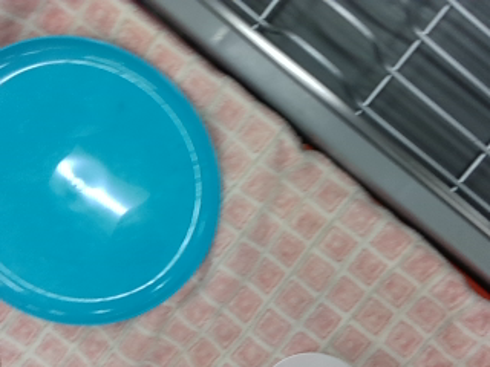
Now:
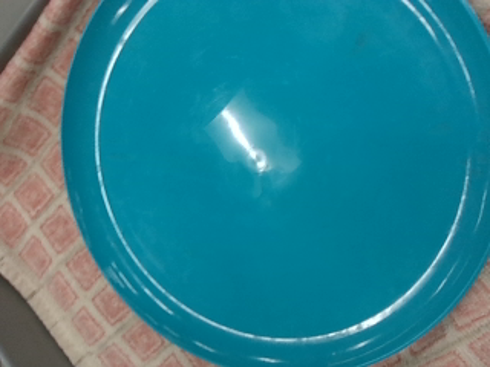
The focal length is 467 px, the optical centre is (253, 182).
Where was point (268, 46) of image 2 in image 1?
[69, 113]
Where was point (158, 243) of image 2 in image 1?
[19, 257]
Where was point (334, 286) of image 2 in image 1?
[144, 252]
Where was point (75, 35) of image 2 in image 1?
out of view
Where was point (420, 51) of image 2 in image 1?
[158, 104]
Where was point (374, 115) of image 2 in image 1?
[142, 144]
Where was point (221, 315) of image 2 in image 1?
[75, 294]
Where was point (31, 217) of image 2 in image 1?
out of view
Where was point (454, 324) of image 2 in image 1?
[214, 255]
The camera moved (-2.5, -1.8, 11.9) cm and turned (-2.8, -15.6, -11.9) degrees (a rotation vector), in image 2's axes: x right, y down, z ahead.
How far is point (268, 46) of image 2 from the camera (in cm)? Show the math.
In image 1: (69, 113)
Lens distortion: small
Corrected for the turn = (69, 113) rotated by (2.8, 15.6, 11.9) degrees = (222, 73)
Shift in x = 222 - 268 = -46 px
Pixels from centre = 222 - 253 = -31 px
Depth = (focal length · move right - pixels from centre · move ahead) / shift = (467 · (-2.5) - (-31) · 11.9) / (-46) = (-1167.5 - (-368.9)) / (-46) = -798.6 / (-46) = 17.4 cm
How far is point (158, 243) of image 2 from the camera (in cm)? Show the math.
In image 1: (19, 257)
Lens distortion: small
Corrected for the turn = (19, 257) rotated by (2.8, 15.6, 11.9) degrees = (155, 195)
Shift in y = 195 - 243 = -48 px
Pixels from centre = 195 - 182 = 13 px
Depth = (focal length · move down - pixels from centre · move ahead) / shift = (467 · (-1.8) - 13 · 11.9) / (-48) = (-840.6 - 154.7) / (-48) = -995.3 / (-48) = 20.7 cm
